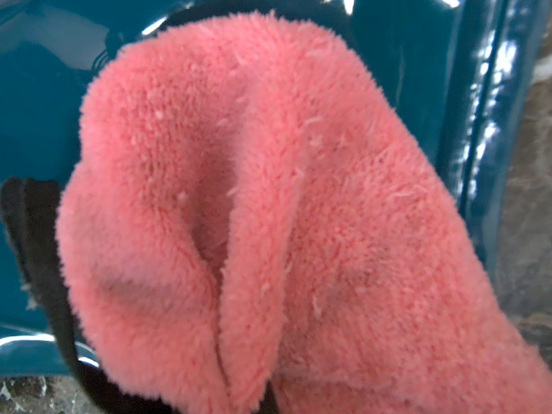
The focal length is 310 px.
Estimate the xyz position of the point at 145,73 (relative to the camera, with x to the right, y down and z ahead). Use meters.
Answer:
(-0.033, -0.031, 0.072)

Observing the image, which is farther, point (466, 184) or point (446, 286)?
point (466, 184)

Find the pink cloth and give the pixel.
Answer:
(254, 211)

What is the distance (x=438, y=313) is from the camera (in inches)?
3.59

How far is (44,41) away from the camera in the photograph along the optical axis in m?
0.107

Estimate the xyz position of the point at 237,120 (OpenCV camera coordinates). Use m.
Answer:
(-0.010, -0.021, 0.079)

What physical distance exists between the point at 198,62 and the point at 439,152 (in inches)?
3.26

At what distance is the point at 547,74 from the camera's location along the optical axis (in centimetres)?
10.8

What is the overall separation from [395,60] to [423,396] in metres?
0.089

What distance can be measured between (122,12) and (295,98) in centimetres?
7.8

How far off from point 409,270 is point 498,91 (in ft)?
0.203

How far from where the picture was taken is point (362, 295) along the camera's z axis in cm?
9.1

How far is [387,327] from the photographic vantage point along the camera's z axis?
0.091 metres

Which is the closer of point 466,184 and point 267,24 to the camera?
point 267,24

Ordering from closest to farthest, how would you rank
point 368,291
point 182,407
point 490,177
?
1. point 182,407
2. point 368,291
3. point 490,177

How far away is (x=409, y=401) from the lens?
3.67 inches

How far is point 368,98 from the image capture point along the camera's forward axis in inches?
3.34

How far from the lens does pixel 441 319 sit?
0.091 m
